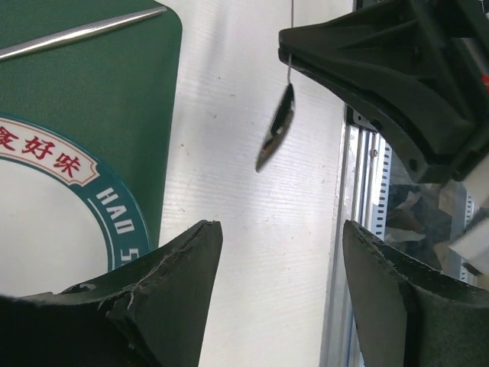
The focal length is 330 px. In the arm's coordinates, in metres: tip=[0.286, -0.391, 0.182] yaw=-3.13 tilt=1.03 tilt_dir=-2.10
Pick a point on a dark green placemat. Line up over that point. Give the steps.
Dark green placemat: at (91, 88)
Spot straight below the gripper: (151, 201)
Gap right in the picture ≈ -0.044 m
Gap up in the picture ≈ 0.086 m
Picture right, in the arm's axes = (cos(yaw), sin(yaw)) = (cos(-3.13), sin(-3.13)) = (-1.000, -0.012)
Picture up, in the arm's axes = (-sin(yaw), cos(yaw)) = (0.012, -1.000)
Move = gap right × picture right + gap up × picture up = -0.044 × (-1.000, -0.012) + 0.086 × (0.012, -1.000) = (0.045, -0.085) m
New position = tip + move = (0.286, -0.391) + (0.045, -0.085) = (0.331, -0.476) m
Length of the move = √(0.045² + (-0.085)²) = 0.096 m
Lined up before moving (within 0.02 m)? 0.096 ≥ 0.02, so no
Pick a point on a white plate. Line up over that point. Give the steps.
White plate: at (50, 228)
Spot straight below the gripper: (151, 201)
Gap right in the picture ≈ -0.072 m
Gap up in the picture ≈ -0.014 m
Picture right, in the arm's axes = (cos(yaw), sin(yaw)) = (cos(-3.13), sin(-3.13)) = (-1.000, -0.012)
Picture up, in the arm's axes = (-sin(yaw), cos(yaw)) = (0.012, -1.000)
Move = gap right × picture right + gap up × picture up = -0.072 × (-1.000, -0.012) + (-0.014) × (0.012, -1.000) = (0.072, 0.015) m
New position = tip + move = (0.286, -0.391) + (0.072, 0.015) = (0.358, -0.376) m
Length of the move = √(0.072² + 0.015²) = 0.074 m
Lined up before moving (within 0.02 m)? 0.074 ≥ 0.02, so no
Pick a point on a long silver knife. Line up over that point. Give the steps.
Long silver knife: at (70, 36)
Spot straight below the gripper: (151, 201)
Gap right in the picture ≈ -0.057 m
Gap up in the picture ≈ 0.119 m
Picture right, in the arm's axes = (cos(yaw), sin(yaw)) = (cos(-3.13), sin(-3.13)) = (-1.000, -0.012)
Picture up, in the arm's axes = (-sin(yaw), cos(yaw)) = (0.012, -1.000)
Move = gap right × picture right + gap up × picture up = -0.057 × (-1.000, -0.012) + 0.119 × (0.012, -1.000) = (0.058, -0.118) m
New position = tip + move = (0.286, -0.391) + (0.058, -0.118) = (0.344, -0.509) m
Length of the move = √(0.058² + (-0.118)²) = 0.131 m
Lined up before moving (within 0.02 m)? 0.131 ≥ 0.02, so no
